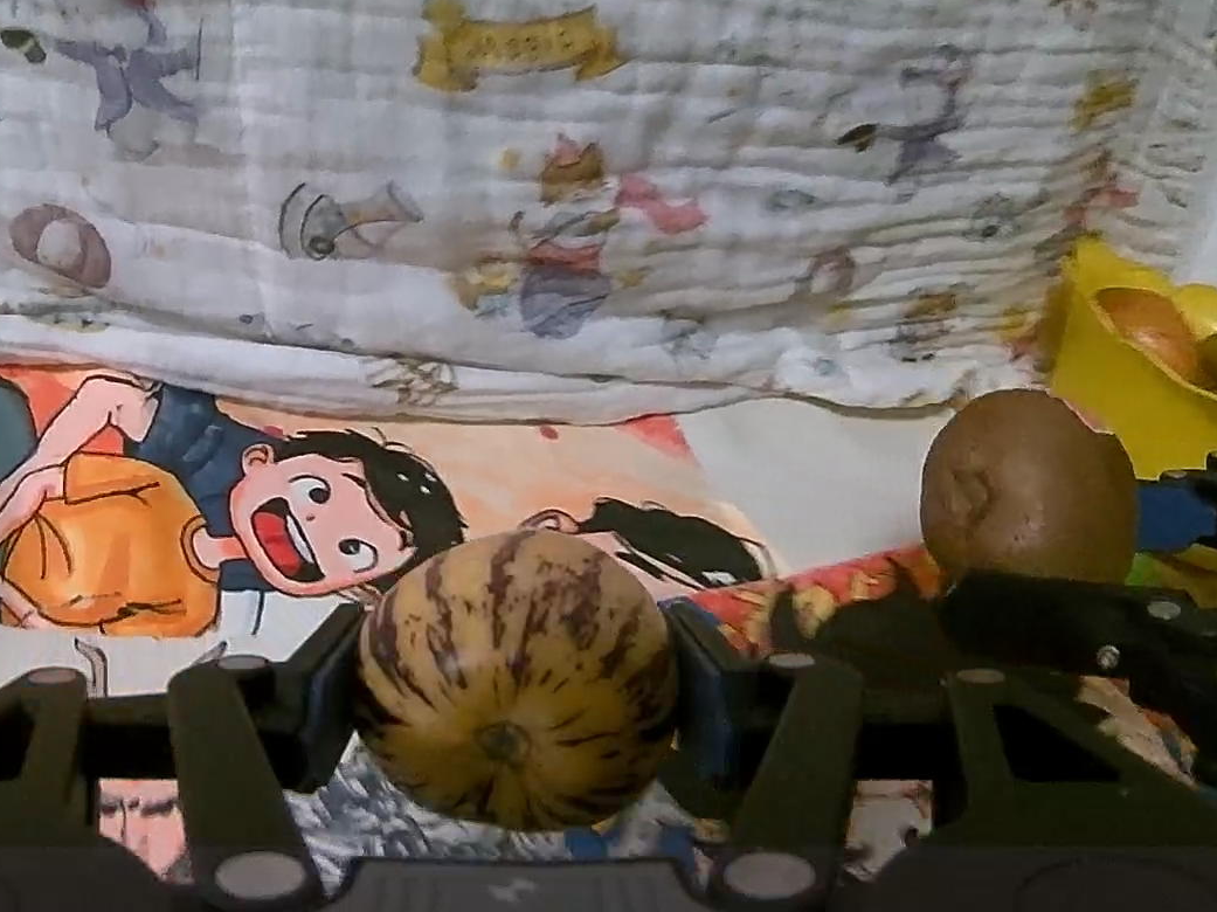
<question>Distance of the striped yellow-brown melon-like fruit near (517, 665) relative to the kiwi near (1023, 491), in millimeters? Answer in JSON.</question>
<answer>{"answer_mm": 119}</answer>
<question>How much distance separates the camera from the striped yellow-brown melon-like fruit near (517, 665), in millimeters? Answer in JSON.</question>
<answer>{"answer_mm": 115}</answer>
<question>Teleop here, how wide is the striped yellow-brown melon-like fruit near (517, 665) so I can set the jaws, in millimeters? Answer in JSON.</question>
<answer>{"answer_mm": 46}</answer>
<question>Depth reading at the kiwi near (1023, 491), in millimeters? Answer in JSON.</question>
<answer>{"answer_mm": 161}</answer>
